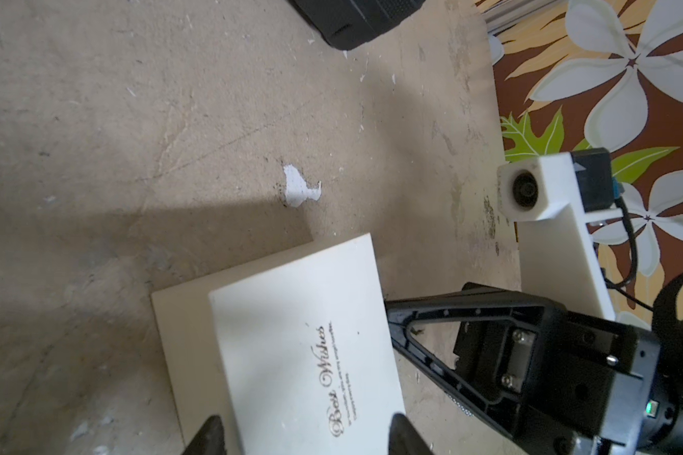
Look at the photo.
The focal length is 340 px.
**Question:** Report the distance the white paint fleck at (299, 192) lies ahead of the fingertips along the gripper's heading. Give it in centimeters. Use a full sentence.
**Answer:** The approach depth from the fingertips to the white paint fleck at (299, 192) is about 11.1 centimeters.

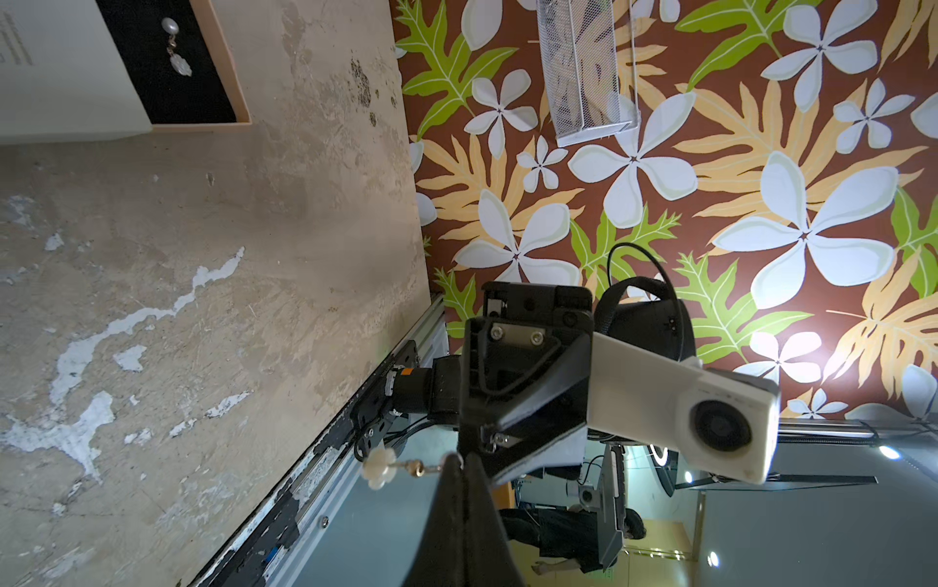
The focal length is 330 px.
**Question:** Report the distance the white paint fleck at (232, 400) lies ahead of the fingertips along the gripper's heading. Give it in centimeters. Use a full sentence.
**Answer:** The approach depth from the fingertips to the white paint fleck at (232, 400) is about 13.4 centimeters.

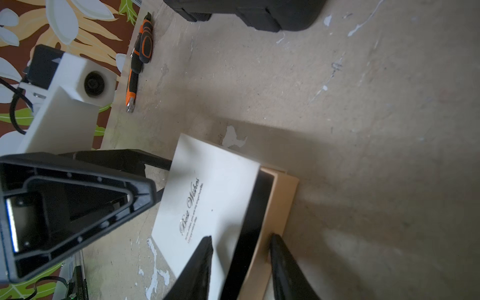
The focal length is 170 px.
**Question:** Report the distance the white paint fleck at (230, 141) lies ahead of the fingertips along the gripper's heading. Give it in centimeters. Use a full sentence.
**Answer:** The approach depth from the fingertips to the white paint fleck at (230, 141) is about 8.3 centimeters.

